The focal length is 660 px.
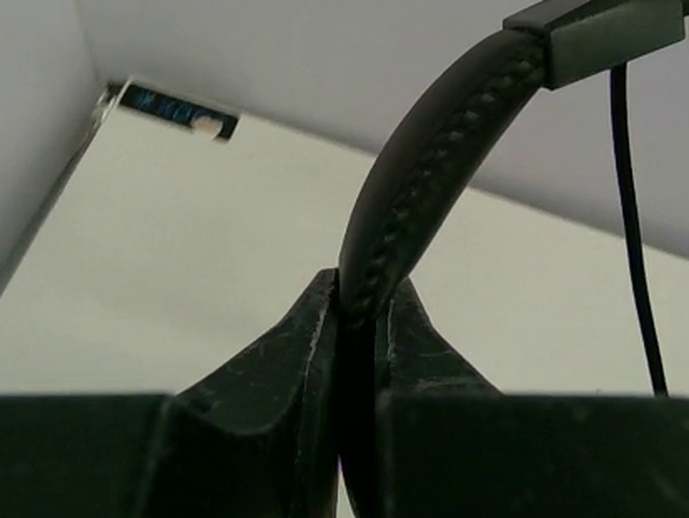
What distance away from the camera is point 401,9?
490 millimetres

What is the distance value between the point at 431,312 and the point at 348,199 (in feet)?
0.439

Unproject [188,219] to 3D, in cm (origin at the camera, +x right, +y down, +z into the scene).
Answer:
(-13.8, -3.6, 59.3)

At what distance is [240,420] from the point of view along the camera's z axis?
0.226 ft

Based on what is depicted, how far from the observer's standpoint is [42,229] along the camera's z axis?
572 mm

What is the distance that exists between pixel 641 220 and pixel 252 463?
664 mm

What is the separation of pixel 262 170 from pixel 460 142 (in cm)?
53.1

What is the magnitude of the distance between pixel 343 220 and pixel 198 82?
0.194m

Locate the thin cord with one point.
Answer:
[628,225]

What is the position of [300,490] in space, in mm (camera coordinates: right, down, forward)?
(-5, 25, 74)

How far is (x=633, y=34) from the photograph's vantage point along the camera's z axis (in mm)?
103

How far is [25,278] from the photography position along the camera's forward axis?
1.807ft

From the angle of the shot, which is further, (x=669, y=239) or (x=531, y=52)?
(x=669, y=239)

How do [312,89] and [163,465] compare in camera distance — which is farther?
[312,89]

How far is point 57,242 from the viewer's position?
1.861 feet

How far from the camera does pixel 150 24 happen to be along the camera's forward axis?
0.573m

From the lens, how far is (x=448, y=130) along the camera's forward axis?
10.7 centimetres
